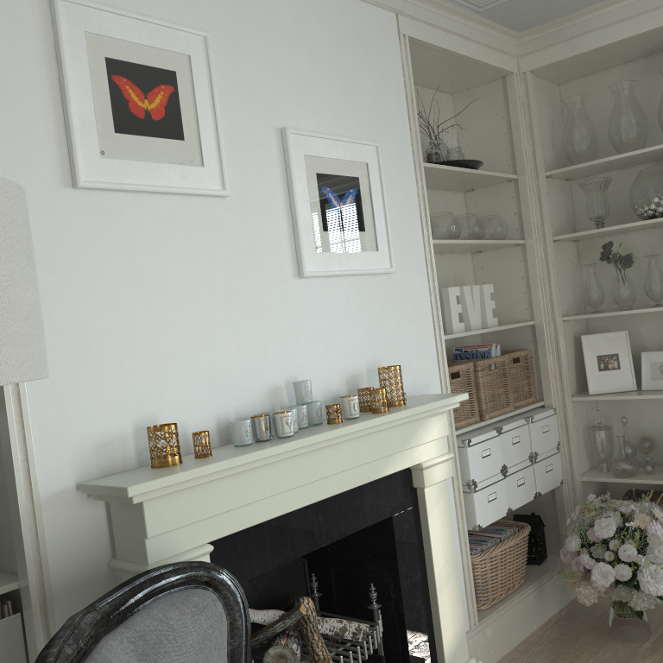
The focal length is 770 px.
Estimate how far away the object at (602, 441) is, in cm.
393.7
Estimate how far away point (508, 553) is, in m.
3.596
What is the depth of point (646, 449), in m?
3.892
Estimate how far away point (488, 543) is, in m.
3.533
